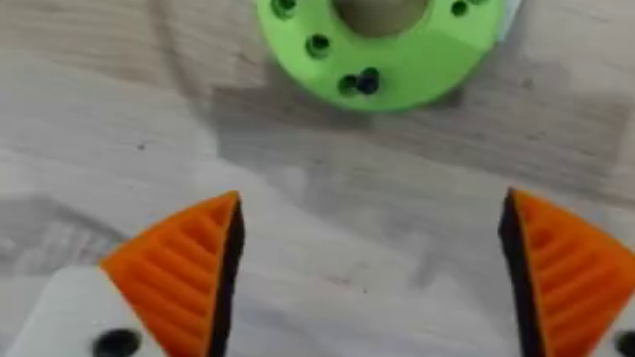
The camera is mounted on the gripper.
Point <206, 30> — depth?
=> Depth: 25.4 cm.
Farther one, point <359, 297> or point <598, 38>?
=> Farther: point <359, 297>
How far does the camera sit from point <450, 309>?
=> Maybe 30.9 cm.
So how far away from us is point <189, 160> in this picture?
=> Point <189, 160> sits about 28.1 cm away.
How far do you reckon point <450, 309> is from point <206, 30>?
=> Estimated: 17.6 cm.
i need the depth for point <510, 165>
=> Roughly 27.0 cm from the viewpoint.
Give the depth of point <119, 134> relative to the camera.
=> The depth is 27.8 cm.
